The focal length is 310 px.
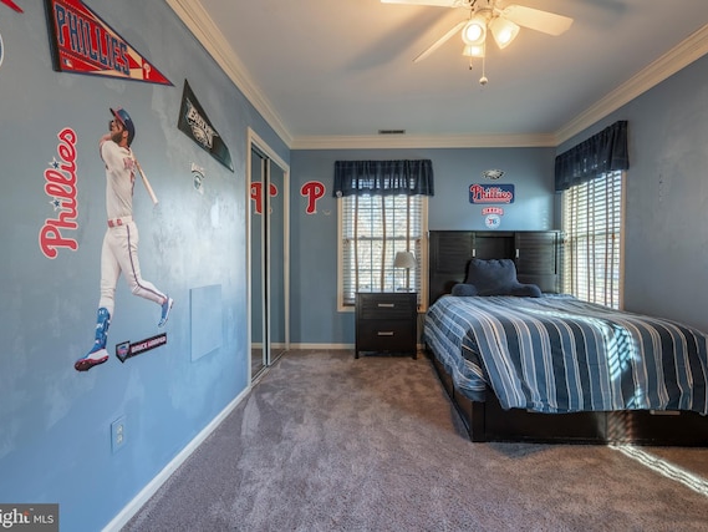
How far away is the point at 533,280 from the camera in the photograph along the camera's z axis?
3584 millimetres

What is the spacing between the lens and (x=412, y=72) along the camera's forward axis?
8.11 ft

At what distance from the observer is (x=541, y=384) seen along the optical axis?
1.79m

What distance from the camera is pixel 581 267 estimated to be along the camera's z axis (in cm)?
330

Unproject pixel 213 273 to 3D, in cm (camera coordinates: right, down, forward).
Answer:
(-94, 5, 218)

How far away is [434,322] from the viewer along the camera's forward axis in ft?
10.4

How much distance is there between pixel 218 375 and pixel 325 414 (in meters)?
0.80

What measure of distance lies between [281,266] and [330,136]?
1699 mm

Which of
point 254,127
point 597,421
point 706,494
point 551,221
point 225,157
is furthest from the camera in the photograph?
point 551,221

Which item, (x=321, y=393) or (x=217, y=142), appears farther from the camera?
(x=321, y=393)

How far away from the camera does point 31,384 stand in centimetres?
106

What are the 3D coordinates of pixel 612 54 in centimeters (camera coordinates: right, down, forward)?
(188, -154, 219)

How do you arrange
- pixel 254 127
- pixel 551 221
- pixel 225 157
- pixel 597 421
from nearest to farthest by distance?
pixel 597 421 → pixel 225 157 → pixel 254 127 → pixel 551 221

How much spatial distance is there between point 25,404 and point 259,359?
253 cm

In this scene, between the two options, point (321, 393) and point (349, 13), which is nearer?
point (349, 13)

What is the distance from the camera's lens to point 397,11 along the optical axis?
1.84 m

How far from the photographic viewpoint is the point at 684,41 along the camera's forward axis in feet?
6.61

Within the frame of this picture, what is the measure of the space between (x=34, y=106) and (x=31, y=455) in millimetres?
1104

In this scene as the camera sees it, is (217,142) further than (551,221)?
No

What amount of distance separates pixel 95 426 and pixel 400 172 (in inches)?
136

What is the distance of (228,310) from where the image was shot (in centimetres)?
239

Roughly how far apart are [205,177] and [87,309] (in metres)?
1.10

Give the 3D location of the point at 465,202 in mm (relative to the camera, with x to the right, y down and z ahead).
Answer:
(1400, -789, 3839)
